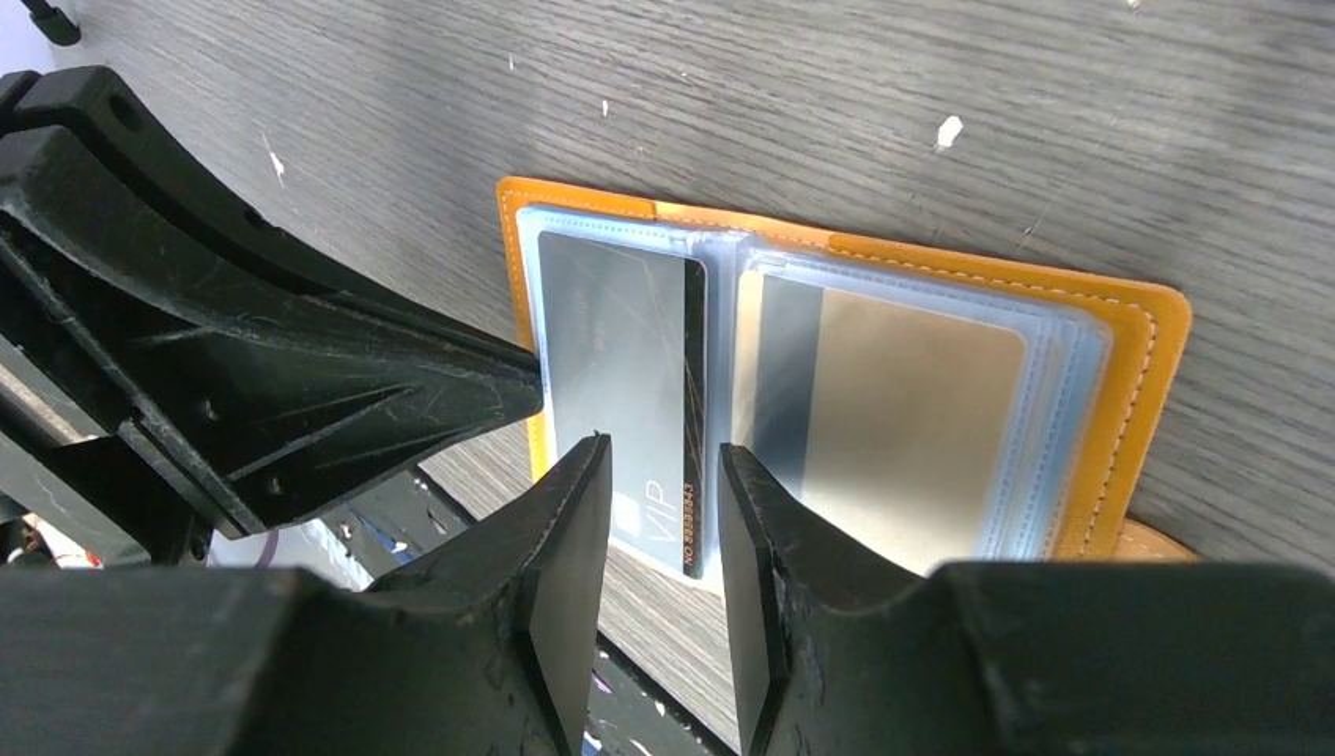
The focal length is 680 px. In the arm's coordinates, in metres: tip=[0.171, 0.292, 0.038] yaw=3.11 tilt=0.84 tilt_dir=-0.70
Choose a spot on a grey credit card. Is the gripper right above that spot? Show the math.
Grey credit card: pixel (624, 292)
Going straight down, the gripper lands at: (699, 434)
Offset right in the image ≈ -0.023 m
Offset up in the image ≈ 0.030 m
Image right, in the arm's axes = (cos(yaw), sin(yaw)) = (cos(3.11), sin(3.11)) = (-1.000, 0.032)
Image up, in the arm's axes = (-sin(yaw), cos(yaw)) = (-0.032, -1.000)
Move = offset right × image right + offset up × image up = -0.023 × (-1.000, 0.032) + 0.030 × (-0.032, -1.000) = (0.022, -0.031) m
New position = tip + move = (0.171, 0.292) + (0.022, -0.031) = (0.193, 0.261) m
Distance to move = √(0.022² + (-0.031)²) = 0.038 m
Lined up (within 0.02 m)? 0.038 ≥ 0.02, so no
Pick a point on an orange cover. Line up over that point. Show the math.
Orange cover: pixel (1142, 311)
Going straight down, the gripper lands at: (699, 434)
Offset right in the image ≈ 0.078 m
Offset up in the image ≈ 0.044 m
Image right, in the arm's axes = (cos(yaw), sin(yaw)) = (cos(3.11), sin(3.11)) = (-1.000, 0.032)
Image up, in the arm's axes = (-sin(yaw), cos(yaw)) = (-0.032, -1.000)
Move = offset right × image right + offset up × image up = 0.078 × (-1.000, 0.032) + 0.044 × (-0.032, -1.000) = (-0.079, -0.042) m
New position = tip + move = (0.171, 0.292) + (-0.079, -0.042) = (0.092, 0.250) m
Distance to move = √((-0.079)² + (-0.042)²) = 0.089 m
Lined up before the move (within 0.02 m)? 0.089 ≥ 0.02, so no
